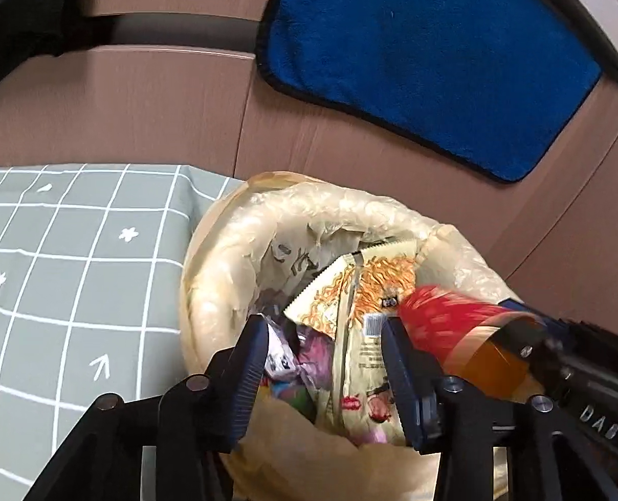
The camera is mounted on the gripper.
the spot at pixel column 260, row 491 range from camera - 11 cm
the spot at pixel column 515, row 403 to the spot at pixel column 416, row 475 dist - 8 cm
the spot at pixel column 518, row 63 or the spot at pixel column 416, row 475 in front - the spot at pixel column 416, row 475
the spot at pixel column 515, row 403 depth value - 7 cm
the spot at pixel column 363, row 297 depth value - 25 cm
the spot at pixel column 483, row 48 depth value - 20 cm
spatial distance the spot at pixel column 518, row 63 to the spot at pixel column 413, row 213 - 19 cm
line length the spot at pixel column 260, row 491 to the spot at pixel column 483, row 48 - 35 cm
